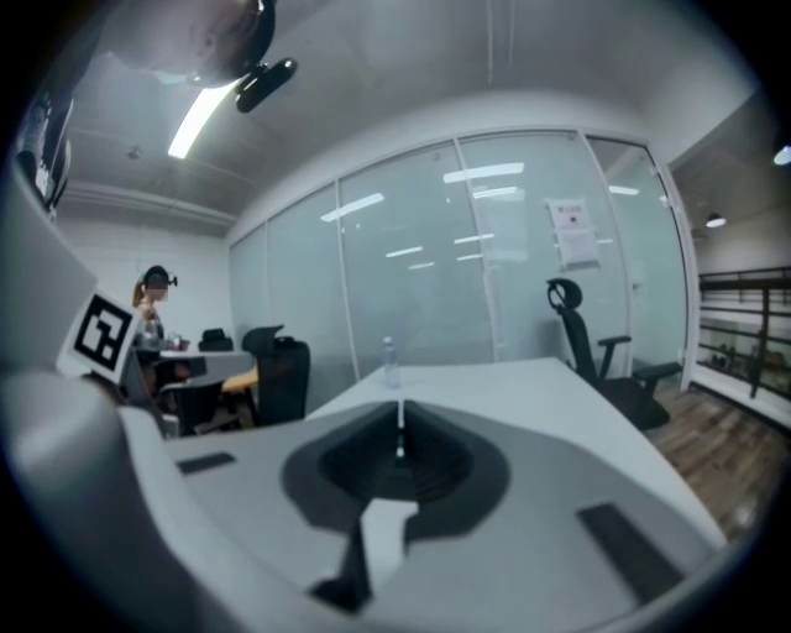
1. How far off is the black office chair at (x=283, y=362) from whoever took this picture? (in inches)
32.0 inches
